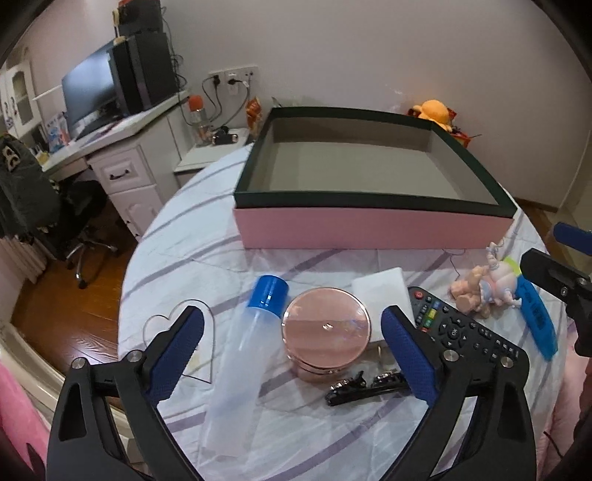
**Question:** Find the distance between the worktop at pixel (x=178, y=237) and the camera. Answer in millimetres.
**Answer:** 212mm

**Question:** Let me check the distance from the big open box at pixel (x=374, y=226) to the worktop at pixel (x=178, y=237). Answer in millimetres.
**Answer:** 186mm

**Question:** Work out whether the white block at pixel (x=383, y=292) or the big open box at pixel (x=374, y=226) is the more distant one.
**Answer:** the big open box

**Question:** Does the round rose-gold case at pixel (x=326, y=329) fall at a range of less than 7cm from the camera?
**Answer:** no

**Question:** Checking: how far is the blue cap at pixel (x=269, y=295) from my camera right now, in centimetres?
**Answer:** 14.8cm

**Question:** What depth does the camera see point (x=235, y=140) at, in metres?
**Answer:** 0.958m

